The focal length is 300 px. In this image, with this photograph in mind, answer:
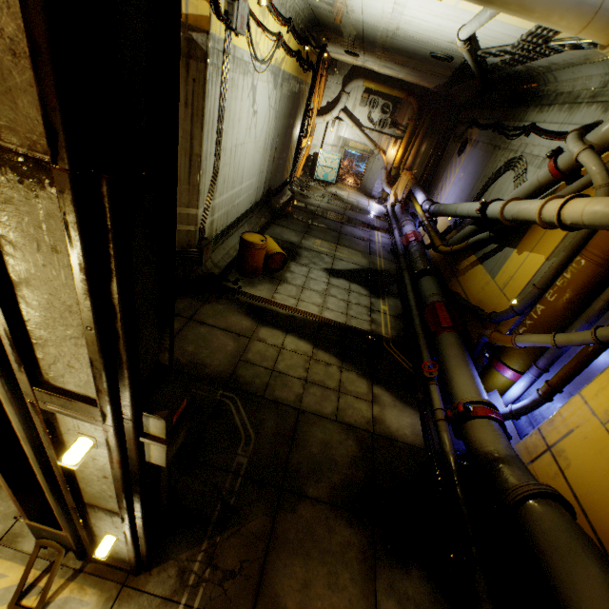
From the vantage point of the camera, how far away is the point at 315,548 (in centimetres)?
417

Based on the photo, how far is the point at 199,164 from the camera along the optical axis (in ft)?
22.1

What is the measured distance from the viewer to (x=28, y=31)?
2.75ft

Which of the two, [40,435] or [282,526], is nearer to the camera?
[40,435]

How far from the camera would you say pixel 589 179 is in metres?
6.08

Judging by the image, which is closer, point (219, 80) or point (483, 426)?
point (483, 426)

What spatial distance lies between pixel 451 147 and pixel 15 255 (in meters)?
19.8

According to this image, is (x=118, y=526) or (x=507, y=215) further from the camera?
(x=507, y=215)

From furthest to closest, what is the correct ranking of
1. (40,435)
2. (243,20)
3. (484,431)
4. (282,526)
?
(243,20) > (484,431) > (282,526) > (40,435)

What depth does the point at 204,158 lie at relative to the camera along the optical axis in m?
6.79

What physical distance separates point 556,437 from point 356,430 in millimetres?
3538

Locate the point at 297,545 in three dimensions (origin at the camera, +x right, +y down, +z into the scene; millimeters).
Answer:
(-97, 3280, 4141)

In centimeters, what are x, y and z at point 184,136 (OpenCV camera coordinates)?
(-250, -348, 631)

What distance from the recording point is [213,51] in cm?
582

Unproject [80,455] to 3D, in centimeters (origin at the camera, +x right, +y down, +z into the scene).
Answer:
(-148, 100, 201)

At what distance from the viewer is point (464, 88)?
1523 centimetres

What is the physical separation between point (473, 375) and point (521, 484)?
2797 mm

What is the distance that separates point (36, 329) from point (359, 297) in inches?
358

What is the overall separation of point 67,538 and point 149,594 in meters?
1.16

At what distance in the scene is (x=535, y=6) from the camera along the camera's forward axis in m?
4.22

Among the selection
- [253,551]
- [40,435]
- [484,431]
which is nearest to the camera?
[40,435]

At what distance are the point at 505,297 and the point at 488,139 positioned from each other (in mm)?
8004

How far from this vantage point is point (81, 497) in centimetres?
270
